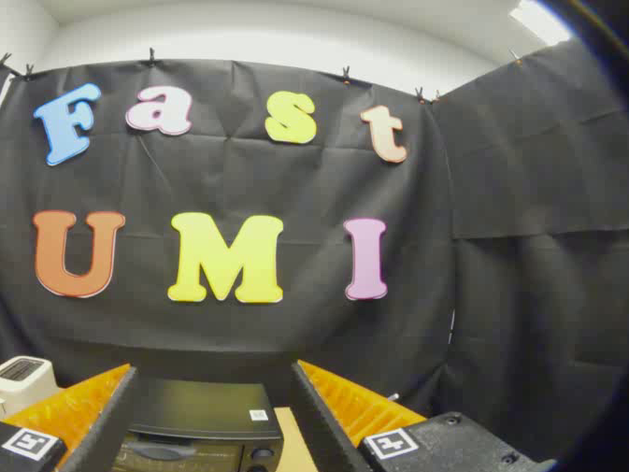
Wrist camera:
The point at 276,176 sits 98.3 cm from the camera.
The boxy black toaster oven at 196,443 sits 32.0 cm from the camera.
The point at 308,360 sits 88.1 cm from the camera.
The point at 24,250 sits 62.3 cm from the camera.
